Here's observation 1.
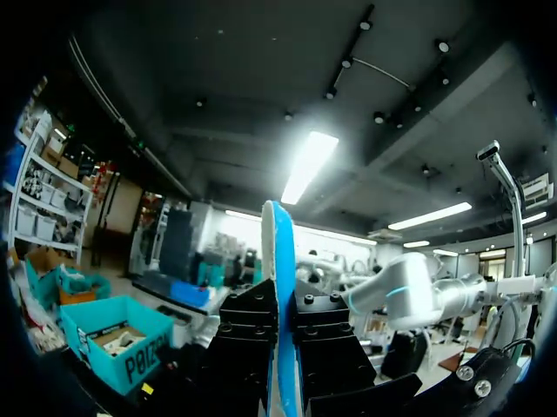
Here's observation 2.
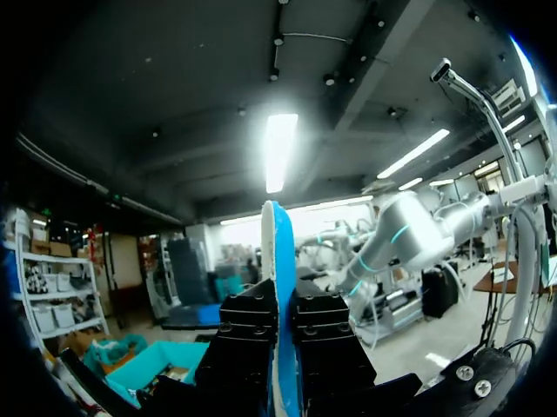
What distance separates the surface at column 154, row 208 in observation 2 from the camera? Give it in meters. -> 3.22 m
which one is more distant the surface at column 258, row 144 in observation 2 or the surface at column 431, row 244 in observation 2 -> The surface at column 258, row 144 in observation 2
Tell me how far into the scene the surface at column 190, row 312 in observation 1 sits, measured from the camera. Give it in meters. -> 1.22 m
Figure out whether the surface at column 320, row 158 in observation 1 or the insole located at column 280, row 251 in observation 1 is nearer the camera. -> The insole located at column 280, row 251 in observation 1
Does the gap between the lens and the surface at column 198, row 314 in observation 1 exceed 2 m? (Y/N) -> N
